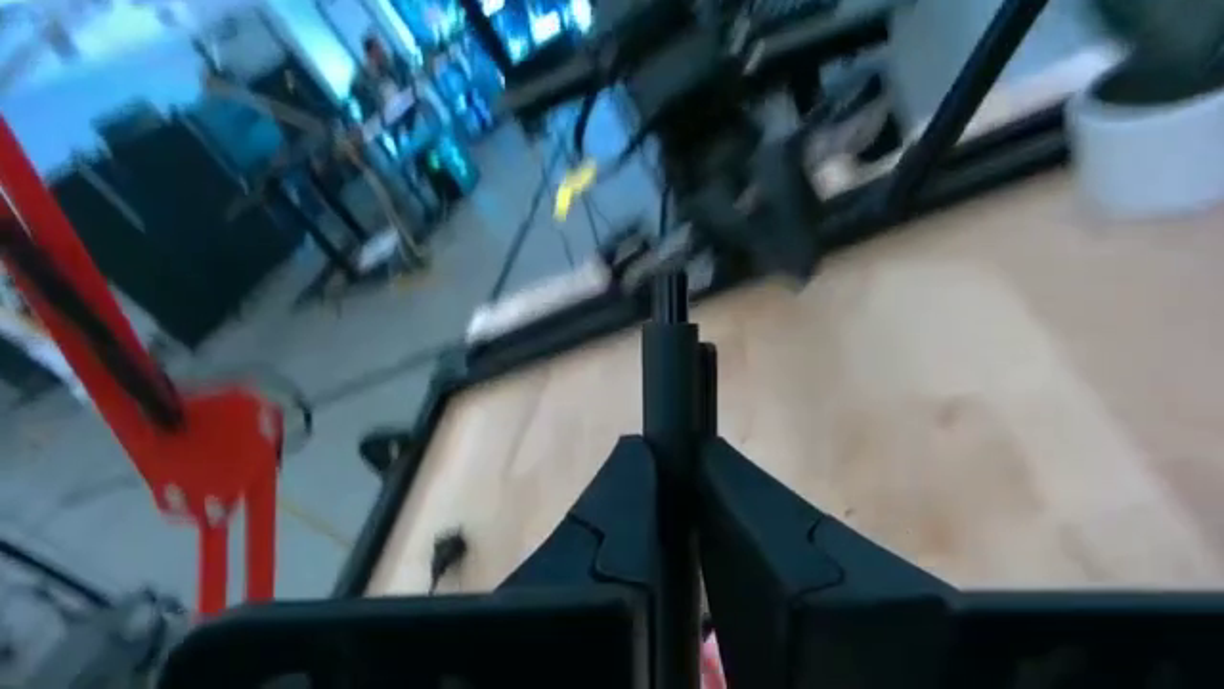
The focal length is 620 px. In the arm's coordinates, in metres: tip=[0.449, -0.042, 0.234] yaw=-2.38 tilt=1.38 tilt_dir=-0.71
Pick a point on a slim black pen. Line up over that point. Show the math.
Slim black pen: pixel (668, 383)
Where the gripper would land: (674, 459)
Offset right in the image ≈ 0.005 m
Offset up in the image ≈ 0.001 m
Image right, in the arm's axes = (cos(yaw), sin(yaw)) = (cos(-2.38), sin(-2.38)) = (-0.724, -0.690)
Image up, in the arm's axes = (-sin(yaw), cos(yaw)) = (0.690, -0.724)
Move = offset right · image right + offset up · image up = 0.005 · (-0.724, -0.690) + 0.001 · (0.690, -0.724) = (-0.003, -0.004) m
New position = tip + move = (0.449, -0.042) + (-0.003, -0.004) = (0.446, -0.046) m
Length of the move = √((-0.003)² + (-0.004)²) = 0.005 m
Already lined up (within 0.02 m)? 0.005 < 0.02, so yes
